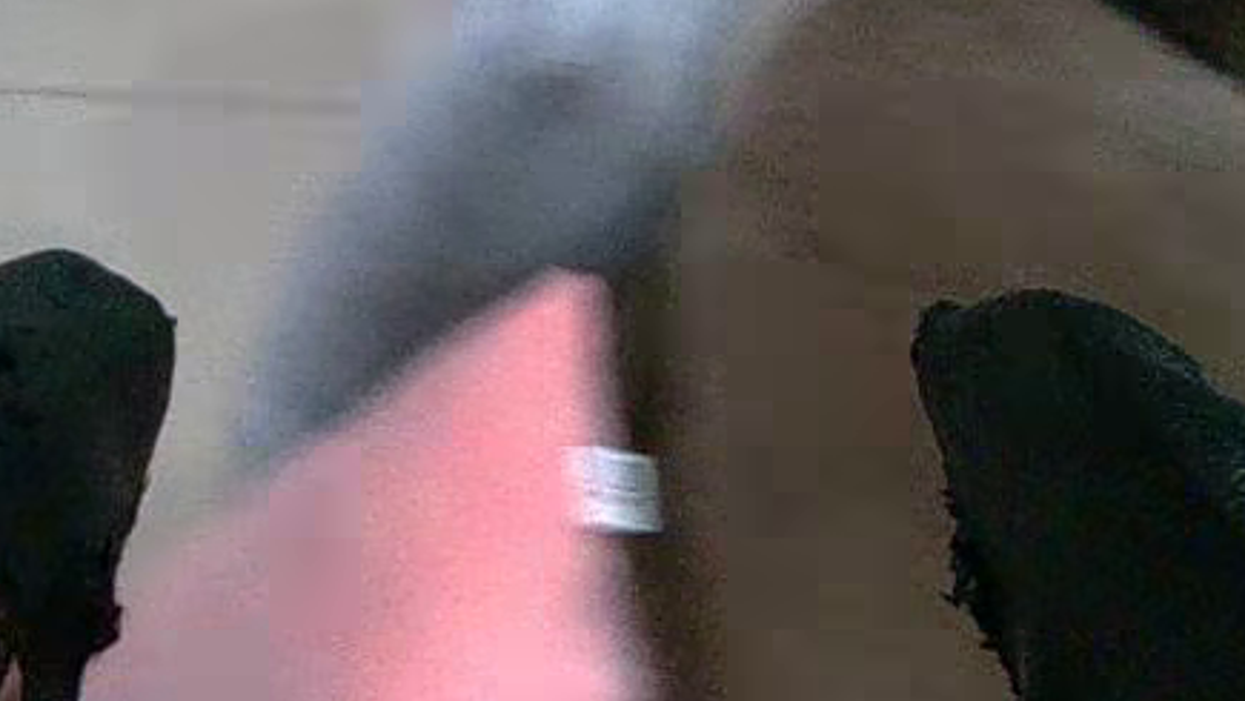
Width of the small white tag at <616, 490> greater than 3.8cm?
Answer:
nope
